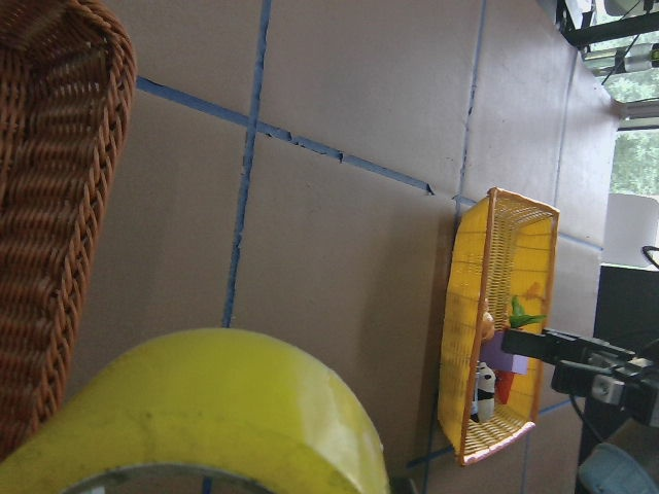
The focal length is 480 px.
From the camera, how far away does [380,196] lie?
0.637m

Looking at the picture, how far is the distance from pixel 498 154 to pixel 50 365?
2.674ft

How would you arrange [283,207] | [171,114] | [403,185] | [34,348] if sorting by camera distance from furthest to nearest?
1. [403,185]
2. [283,207]
3. [171,114]
4. [34,348]

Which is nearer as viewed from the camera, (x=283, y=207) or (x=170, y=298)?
(x=170, y=298)

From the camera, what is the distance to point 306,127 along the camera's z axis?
52.3 centimetres

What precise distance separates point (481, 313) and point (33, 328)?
0.561 metres

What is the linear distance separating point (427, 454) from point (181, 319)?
52.5 centimetres

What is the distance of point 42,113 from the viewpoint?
0.314m

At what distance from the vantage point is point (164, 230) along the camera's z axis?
41.0 cm

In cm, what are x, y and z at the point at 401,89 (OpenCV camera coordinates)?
(9.6, -21.8, 64.9)

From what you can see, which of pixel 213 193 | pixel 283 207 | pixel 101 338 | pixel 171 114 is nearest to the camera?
pixel 101 338

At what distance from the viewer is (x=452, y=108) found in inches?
29.71

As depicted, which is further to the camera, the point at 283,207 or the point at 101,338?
the point at 283,207

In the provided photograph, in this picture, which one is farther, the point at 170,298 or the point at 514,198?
the point at 514,198

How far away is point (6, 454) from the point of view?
0.294 metres

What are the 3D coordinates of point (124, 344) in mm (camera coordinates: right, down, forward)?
(-169, 78, 393)

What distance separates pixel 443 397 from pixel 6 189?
625 mm

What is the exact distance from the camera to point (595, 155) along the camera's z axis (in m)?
1.301

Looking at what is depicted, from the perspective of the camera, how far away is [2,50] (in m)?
0.306

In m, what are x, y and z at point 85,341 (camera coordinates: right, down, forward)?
(-0.189, 0.071, 0.370)

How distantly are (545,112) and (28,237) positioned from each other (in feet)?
3.446

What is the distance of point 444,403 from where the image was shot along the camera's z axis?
724 millimetres

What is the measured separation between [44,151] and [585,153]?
1.276 meters
